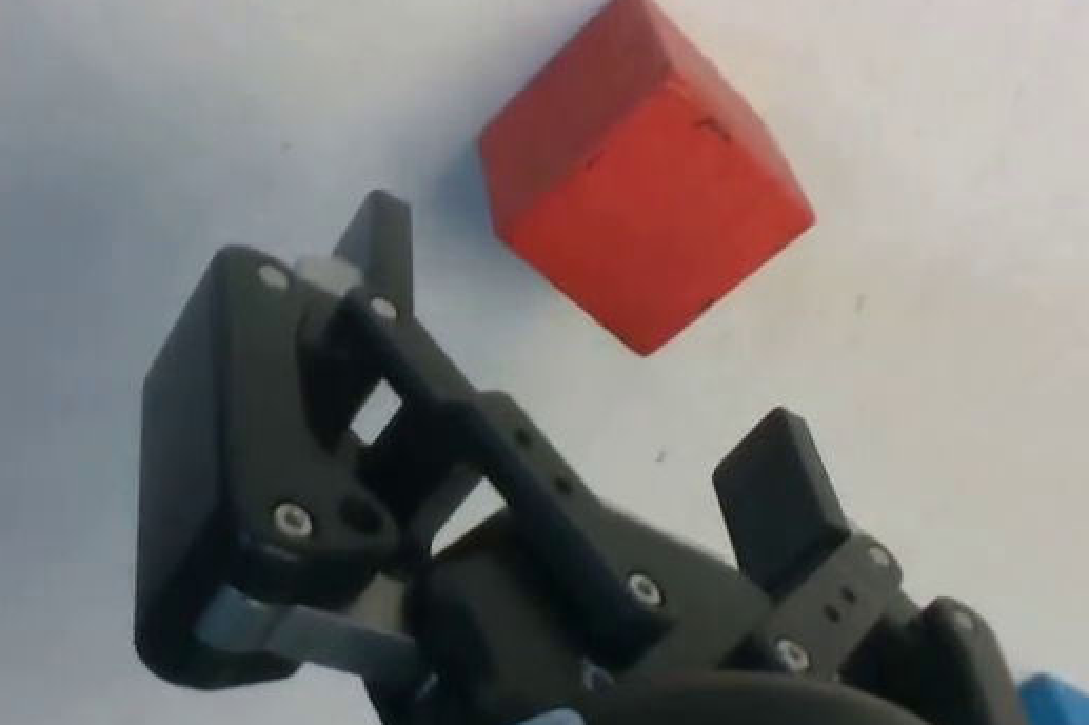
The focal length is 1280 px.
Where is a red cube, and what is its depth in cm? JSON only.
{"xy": [641, 184], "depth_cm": 26.4}
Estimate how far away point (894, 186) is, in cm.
32.4
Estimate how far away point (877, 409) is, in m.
0.372
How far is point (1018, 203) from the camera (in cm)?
32.9
